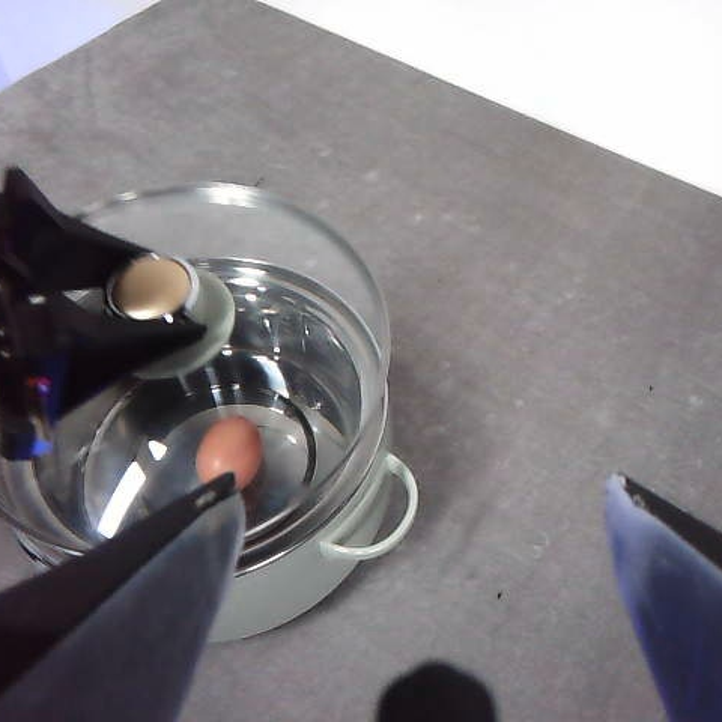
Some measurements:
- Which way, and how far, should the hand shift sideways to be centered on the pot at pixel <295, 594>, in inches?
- 3.2 in to the left.
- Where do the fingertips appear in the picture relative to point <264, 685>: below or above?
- Above.
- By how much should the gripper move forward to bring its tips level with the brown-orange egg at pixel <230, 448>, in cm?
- About 29.0 cm.
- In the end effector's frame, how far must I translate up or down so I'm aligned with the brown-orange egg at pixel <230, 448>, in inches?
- 5.9 in down.
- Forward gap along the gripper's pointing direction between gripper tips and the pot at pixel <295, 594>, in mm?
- About 232 mm.
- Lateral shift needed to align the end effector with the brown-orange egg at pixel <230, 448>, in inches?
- 5.1 in to the left.
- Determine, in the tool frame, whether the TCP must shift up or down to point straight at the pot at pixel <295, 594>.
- Down.
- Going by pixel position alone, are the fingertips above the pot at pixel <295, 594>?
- Yes.
